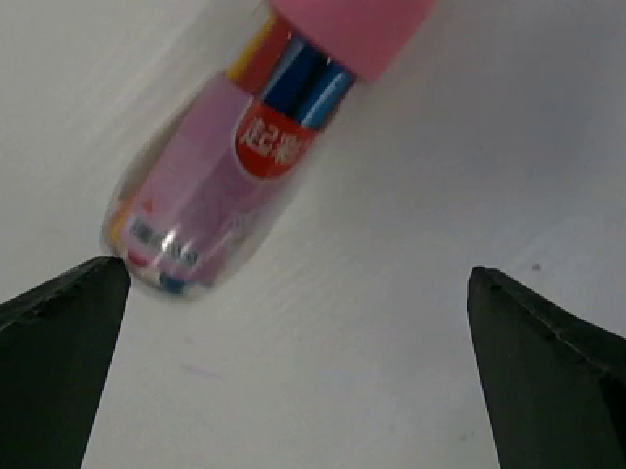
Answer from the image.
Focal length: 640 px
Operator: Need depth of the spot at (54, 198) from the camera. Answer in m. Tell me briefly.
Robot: The camera depth at the spot at (54, 198) is 0.239 metres.
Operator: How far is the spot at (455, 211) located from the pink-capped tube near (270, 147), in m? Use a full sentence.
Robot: Measured in 3D, the distance from the spot at (455, 211) to the pink-capped tube near (270, 147) is 0.078 metres.
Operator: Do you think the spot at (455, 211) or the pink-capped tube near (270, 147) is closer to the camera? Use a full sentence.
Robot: In the comparison between the spot at (455, 211) and the pink-capped tube near (270, 147), the closer to the camera is the pink-capped tube near (270, 147).
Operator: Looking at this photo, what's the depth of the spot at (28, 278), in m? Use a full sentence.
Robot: The spot at (28, 278) lies at roughly 0.252 metres from the camera.
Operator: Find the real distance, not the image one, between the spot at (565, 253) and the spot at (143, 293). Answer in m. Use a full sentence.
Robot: A straight line from the spot at (565, 253) to the spot at (143, 293) would be 0.159 metres long.
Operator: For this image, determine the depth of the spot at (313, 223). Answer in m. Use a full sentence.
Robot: The distance between the lens and the spot at (313, 223) is 0.233 metres.
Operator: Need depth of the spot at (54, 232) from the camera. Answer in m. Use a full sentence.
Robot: The distance from the camera to the spot at (54, 232) is 0.243 metres.
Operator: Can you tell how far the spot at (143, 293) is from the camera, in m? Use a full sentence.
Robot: Looking through the camera, the spot at (143, 293) is about 0.249 metres away.
